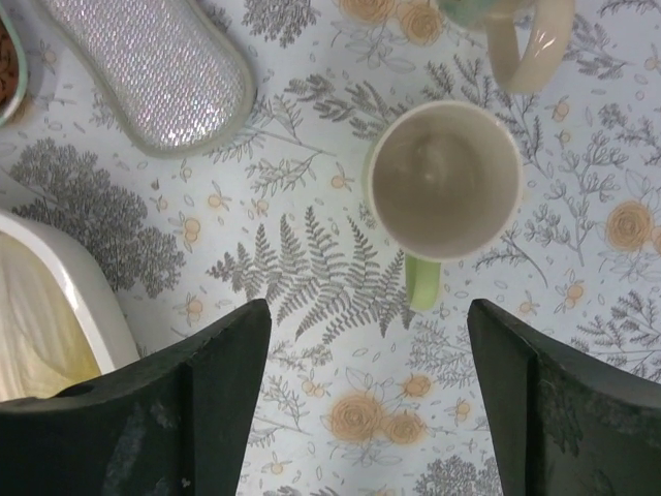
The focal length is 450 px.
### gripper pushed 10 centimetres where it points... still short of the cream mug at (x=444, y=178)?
Yes.

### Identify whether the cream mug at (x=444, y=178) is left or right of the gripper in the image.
Right.

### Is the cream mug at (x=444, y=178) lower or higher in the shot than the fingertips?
Higher.

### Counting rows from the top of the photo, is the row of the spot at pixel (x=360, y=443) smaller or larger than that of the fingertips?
Larger.

